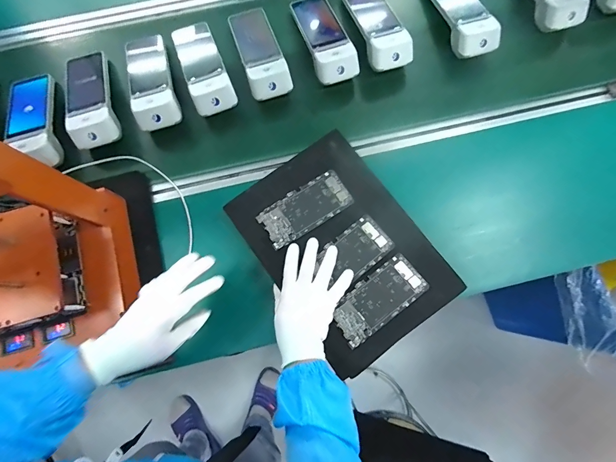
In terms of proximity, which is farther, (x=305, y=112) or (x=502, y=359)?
(x=502, y=359)

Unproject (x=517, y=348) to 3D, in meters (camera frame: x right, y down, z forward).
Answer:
(0.818, 0.458, 1.246)

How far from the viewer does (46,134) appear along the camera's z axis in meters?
0.585

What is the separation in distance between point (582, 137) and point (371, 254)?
522 mm

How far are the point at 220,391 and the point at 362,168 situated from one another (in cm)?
106.8

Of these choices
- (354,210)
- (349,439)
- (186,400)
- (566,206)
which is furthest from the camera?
(186,400)

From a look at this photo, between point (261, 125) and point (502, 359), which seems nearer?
point (261, 125)

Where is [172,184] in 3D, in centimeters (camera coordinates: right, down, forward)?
(-25.8, -8.8, 60.4)

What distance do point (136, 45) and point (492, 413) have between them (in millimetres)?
1642

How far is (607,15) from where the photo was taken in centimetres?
70.5

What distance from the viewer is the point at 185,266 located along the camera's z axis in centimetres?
45.7

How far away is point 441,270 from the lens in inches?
19.72

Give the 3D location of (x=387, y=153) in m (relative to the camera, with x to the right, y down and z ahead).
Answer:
(0.153, -0.150, 0.616)

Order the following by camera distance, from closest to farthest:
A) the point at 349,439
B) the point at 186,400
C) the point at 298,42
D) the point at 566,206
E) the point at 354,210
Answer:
the point at 349,439 → the point at 354,210 → the point at 566,206 → the point at 298,42 → the point at 186,400

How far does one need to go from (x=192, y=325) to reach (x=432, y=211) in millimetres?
446

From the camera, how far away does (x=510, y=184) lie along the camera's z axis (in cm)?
62.8

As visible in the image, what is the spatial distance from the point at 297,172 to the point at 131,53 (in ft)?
1.494

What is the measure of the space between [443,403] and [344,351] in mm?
1200

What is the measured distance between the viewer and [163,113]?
59.6cm

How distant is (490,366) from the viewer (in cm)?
131.1

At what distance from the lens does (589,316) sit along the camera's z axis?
2.479 feet

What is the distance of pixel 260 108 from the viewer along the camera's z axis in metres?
0.651
